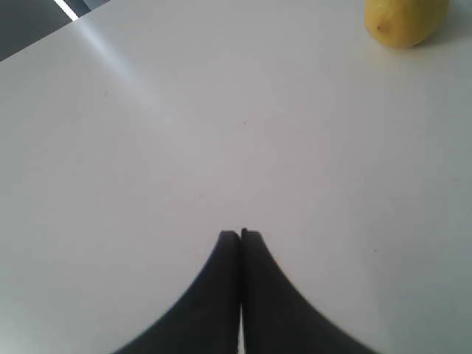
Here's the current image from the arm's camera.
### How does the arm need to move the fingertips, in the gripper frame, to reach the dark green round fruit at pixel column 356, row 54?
not visible

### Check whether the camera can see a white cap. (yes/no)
no

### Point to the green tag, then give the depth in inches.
no green tag in view

